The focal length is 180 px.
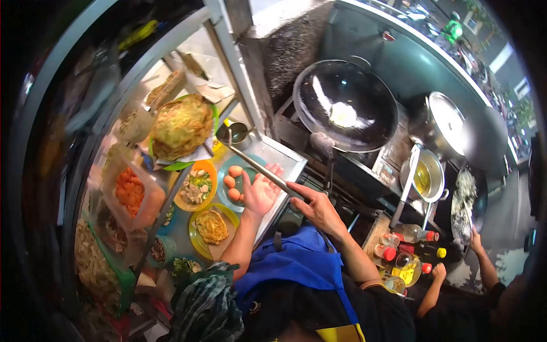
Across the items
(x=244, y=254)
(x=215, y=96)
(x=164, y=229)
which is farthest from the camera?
(x=164, y=229)

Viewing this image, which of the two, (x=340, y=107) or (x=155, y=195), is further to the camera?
(x=340, y=107)

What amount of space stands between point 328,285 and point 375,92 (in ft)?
2.61

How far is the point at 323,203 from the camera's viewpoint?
1.196 feet

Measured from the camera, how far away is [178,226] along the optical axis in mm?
629

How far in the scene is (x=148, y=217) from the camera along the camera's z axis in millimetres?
340

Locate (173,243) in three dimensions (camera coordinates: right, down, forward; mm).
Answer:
(-443, 288, 621)

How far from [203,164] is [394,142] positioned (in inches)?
34.10

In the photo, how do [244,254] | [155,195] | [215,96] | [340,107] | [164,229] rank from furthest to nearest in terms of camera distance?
1. [340,107]
2. [164,229]
3. [244,254]
4. [215,96]
5. [155,195]

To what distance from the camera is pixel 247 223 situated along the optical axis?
45.3cm

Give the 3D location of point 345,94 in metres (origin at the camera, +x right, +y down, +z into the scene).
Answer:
(0.339, -0.402, 0.746)

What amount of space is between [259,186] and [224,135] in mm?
210

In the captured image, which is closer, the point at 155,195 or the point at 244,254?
the point at 155,195

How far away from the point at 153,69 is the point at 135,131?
0.22 m

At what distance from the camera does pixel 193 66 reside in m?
0.37

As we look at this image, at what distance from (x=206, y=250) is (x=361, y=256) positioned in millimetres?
556

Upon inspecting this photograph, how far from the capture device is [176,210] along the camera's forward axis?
62.8cm

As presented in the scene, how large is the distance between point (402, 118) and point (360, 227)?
0.65 metres

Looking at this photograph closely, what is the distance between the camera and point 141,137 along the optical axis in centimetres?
39.3

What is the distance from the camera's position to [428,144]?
0.57 m

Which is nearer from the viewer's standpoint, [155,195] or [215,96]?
[155,195]

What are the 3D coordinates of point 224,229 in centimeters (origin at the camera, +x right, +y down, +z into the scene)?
(-19.7, 20.4, 63.0)

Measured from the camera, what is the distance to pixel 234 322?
16.5 centimetres
